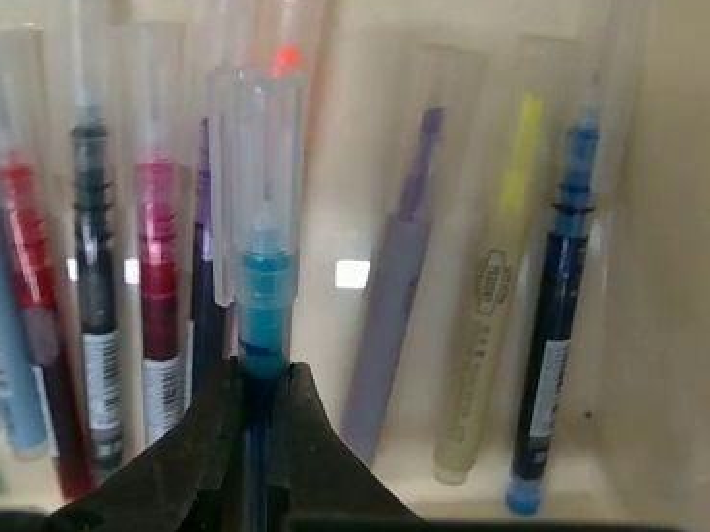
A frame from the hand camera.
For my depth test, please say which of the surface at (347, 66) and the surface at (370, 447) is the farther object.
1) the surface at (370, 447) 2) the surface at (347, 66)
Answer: 1)
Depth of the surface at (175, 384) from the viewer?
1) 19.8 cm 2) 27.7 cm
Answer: 1)
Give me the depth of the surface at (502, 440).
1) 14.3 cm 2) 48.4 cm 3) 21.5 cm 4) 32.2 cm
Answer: 3)
